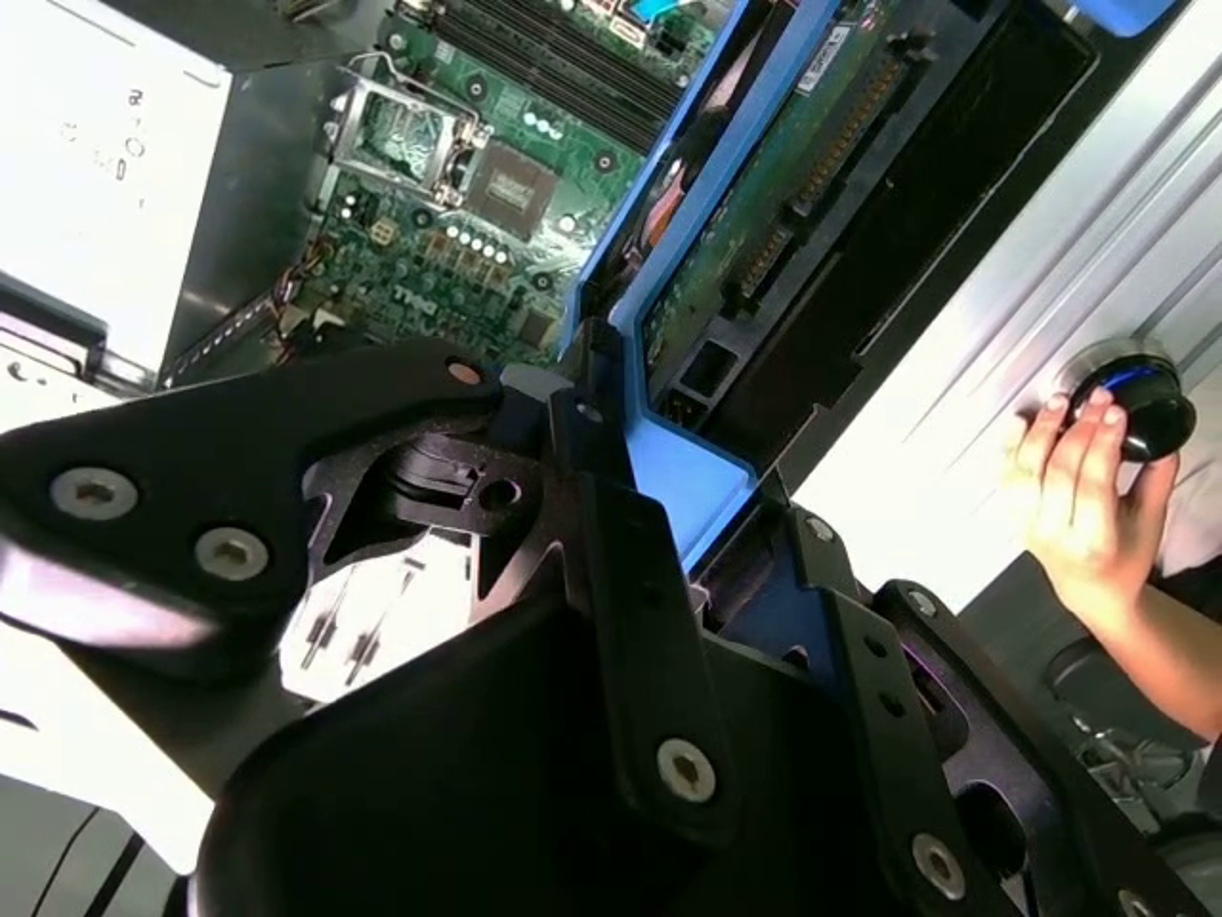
(1) how far between the square chip @ (510, 191) and the motherboard @ (493, 142)
Tell me briefly.
Solution: As the crow flies, the square chip @ (510, 191) to the motherboard @ (493, 142) is 0.027 metres.
(2) Judging by the image, how wide do you think the square chip @ (510, 191) is? Tell me briefly.
Solution: The square chip @ (510, 191) measures 0.042 metres across.
(3) please estimate depth for the motherboard @ (493, 142)
Tell me briefly.
Solution: The motherboard @ (493, 142) appears at a camera distance of 0.400 metres.
(4) Depth reading at the square chip @ (510, 191)? Tell me briefly.
Solution: The square chip @ (510, 191) sits 0.413 metres from the camera.
